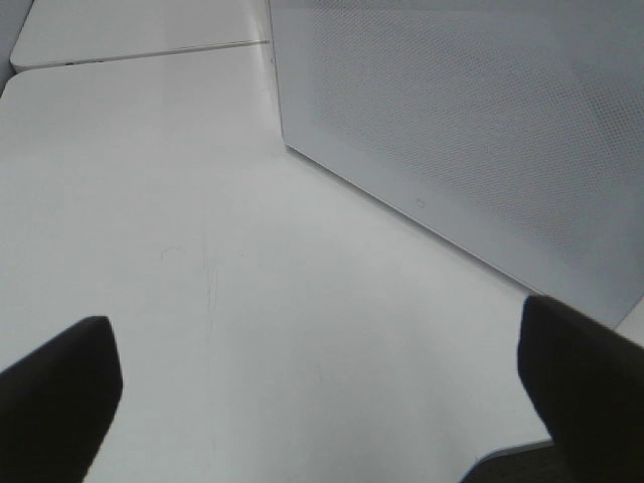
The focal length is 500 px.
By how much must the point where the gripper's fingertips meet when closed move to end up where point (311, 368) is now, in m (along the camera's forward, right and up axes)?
(0.259, -0.007, -0.082)

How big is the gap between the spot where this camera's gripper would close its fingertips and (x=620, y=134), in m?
0.231

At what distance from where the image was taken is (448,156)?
0.375 m

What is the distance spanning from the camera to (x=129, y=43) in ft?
2.317

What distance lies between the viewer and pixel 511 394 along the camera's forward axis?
0.362 meters

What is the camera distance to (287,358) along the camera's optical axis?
0.386m

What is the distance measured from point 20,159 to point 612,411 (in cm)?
60.6

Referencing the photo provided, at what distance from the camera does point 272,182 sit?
516 millimetres

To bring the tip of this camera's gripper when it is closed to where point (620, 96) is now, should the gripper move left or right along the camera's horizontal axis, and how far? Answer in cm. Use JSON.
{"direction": "right", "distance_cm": 15.4}

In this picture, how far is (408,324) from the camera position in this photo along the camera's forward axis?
0.402 metres

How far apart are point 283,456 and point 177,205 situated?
26.3 cm

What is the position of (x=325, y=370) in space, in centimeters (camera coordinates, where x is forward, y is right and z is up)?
(37.8, 0.4, -11.5)

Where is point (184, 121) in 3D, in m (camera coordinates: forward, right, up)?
(0.587, -0.160, 0.116)

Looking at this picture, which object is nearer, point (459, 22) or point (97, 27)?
point (459, 22)

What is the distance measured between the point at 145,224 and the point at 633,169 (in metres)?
0.400

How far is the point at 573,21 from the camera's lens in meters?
0.252

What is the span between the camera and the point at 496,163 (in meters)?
0.344

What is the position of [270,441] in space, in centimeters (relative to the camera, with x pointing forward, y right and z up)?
(34.6, -3.5, -15.3)

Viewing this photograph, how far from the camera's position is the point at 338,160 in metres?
0.493

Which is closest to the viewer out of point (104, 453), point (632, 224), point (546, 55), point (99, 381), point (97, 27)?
point (99, 381)

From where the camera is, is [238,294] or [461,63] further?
[238,294]

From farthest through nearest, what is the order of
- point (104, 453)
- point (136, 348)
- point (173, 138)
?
point (173, 138)
point (136, 348)
point (104, 453)

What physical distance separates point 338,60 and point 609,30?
20.6cm

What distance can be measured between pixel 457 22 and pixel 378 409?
264 millimetres

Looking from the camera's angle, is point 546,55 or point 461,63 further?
point 461,63

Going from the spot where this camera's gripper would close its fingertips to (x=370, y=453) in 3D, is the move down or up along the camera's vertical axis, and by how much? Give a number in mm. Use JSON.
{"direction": "down", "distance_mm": 127}

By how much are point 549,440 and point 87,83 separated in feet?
2.096
